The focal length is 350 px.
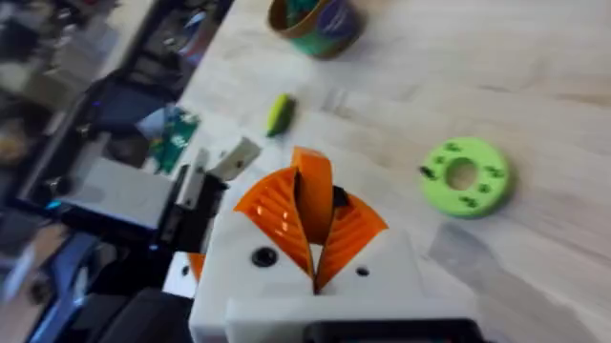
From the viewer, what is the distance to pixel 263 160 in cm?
63.1

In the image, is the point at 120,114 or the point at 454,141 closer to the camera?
the point at 454,141

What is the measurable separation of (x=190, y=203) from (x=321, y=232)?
25.0 centimetres

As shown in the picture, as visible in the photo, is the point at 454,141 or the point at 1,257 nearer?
the point at 454,141

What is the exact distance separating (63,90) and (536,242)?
8.399 ft

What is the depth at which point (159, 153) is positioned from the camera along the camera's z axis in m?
0.910

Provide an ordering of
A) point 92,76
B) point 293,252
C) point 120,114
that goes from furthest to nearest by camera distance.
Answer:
point 92,76 > point 120,114 > point 293,252

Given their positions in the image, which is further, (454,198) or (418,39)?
(418,39)

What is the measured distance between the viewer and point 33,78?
6.592ft

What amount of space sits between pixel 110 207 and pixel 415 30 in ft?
1.505

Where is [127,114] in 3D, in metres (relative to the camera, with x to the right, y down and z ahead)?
(-0.764, -0.217, 1.463)

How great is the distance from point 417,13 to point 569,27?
0.205 m

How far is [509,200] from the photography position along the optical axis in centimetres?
34.3

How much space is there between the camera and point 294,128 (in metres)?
0.604

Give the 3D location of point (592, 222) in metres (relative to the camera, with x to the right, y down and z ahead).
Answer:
(0.239, 0.048, 0.295)

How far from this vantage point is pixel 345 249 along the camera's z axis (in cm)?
15.4

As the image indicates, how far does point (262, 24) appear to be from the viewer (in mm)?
827

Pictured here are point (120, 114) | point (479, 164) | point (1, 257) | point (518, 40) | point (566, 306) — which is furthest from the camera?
point (1, 257)

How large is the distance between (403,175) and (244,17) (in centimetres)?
67.8

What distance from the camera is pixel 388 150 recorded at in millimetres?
460

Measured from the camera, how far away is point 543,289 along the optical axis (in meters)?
0.299

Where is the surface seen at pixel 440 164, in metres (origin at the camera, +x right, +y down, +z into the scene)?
(0.143, -0.002, 0.383)

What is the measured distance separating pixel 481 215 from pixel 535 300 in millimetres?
86
